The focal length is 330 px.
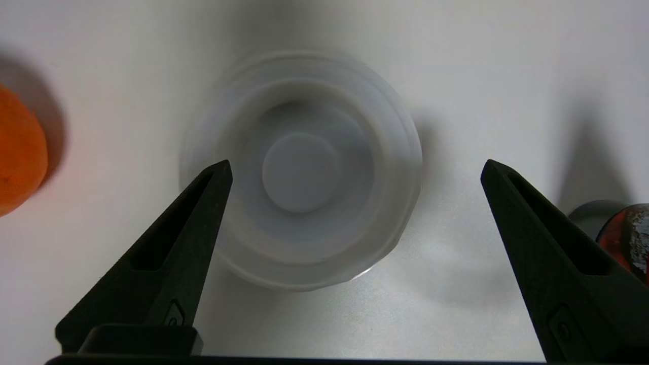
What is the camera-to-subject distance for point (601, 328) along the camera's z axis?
0.221 feet

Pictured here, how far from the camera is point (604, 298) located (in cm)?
7.0

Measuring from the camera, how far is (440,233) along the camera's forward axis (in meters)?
0.179

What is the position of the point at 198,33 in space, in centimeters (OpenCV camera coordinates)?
(-6.8, -8.1, 17.3)

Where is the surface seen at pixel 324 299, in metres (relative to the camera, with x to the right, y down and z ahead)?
(-0.002, 0.061, 0.180)

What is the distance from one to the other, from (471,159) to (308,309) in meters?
0.120

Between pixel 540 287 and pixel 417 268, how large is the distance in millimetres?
93

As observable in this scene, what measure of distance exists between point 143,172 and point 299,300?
109 mm

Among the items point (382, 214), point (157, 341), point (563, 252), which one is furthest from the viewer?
point (382, 214)

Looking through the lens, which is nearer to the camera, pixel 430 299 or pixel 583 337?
pixel 583 337

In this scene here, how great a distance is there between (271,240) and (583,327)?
0.122 meters

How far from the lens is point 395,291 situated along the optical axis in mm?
181

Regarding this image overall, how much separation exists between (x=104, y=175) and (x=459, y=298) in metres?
0.204

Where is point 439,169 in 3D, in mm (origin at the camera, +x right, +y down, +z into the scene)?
(61, -9, 178)

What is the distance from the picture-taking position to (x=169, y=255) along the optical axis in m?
0.082

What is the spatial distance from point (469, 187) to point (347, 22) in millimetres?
110

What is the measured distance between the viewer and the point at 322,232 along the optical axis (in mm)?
161

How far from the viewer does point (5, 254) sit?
0.580 ft

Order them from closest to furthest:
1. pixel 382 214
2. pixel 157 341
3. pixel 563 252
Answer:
pixel 157 341
pixel 563 252
pixel 382 214

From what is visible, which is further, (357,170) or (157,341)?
(357,170)

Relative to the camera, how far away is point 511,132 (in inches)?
6.98

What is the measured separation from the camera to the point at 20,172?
14.5 cm
